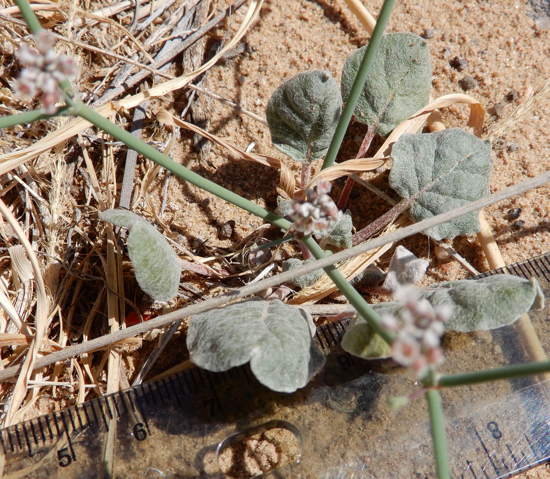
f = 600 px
[request] What's the spatial distance between the leaf with hole at (257,343) and the flower cluster at (417,331) (mm)? Digits only.
[reply] 27
[request] What is the distance between the spot at (243,408) and the spot at (330,328), measured point to point (mm)? Digits only.
[reply] 20
[request] Can you tell how far the flower cluster at (417,331) is from the camera (mm)? Digits only.
[reply] 60
[request] Q: distance between the spot at (42,170) and the spot at (59,161) (mm)? Digits only.
[reply] 5
